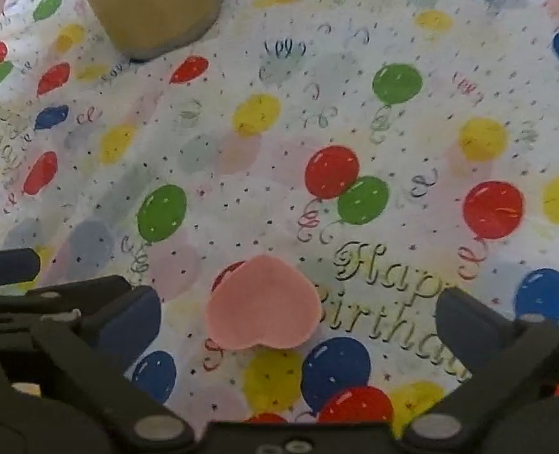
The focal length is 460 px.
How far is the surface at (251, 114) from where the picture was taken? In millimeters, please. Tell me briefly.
In this image, the depth of the surface at (251, 114) is roughly 409 mm.

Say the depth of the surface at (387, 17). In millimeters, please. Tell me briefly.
The range from the camera to the surface at (387, 17) is 427 mm.

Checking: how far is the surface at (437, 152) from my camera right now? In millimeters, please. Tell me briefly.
Relative to the camera, the surface at (437, 152) sits at a depth of 344 mm.

